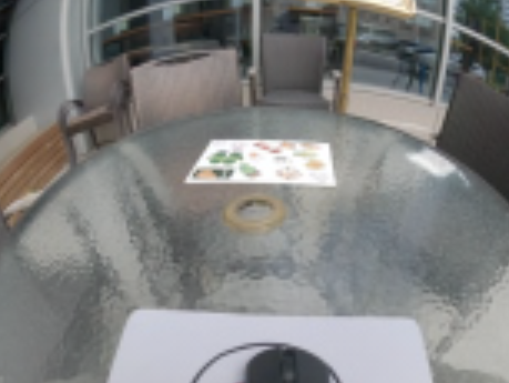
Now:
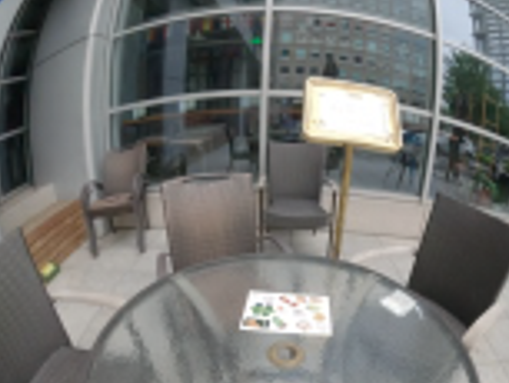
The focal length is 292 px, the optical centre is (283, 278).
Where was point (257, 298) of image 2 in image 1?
[221, 146]
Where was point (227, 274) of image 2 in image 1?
[186, 129]
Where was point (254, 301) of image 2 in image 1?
[215, 150]
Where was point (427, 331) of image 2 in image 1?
[479, 201]
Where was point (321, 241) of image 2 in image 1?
hidden
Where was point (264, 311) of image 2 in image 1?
[228, 159]
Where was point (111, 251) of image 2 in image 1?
[93, 166]
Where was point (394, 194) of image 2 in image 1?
[404, 94]
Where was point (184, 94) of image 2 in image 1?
[169, 1]
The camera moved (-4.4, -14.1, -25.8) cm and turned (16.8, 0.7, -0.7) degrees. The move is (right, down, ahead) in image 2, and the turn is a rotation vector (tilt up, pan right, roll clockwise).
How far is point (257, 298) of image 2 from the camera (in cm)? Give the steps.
Match in image 1: (221, 146)
Lens distortion: too large to triangulate
Estimated depth ≈ 77.9 cm
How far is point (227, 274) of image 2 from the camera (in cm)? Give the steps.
Match in image 1: (186, 129)
Lens distortion: too large to triangulate
Estimated depth ≈ 86.9 cm
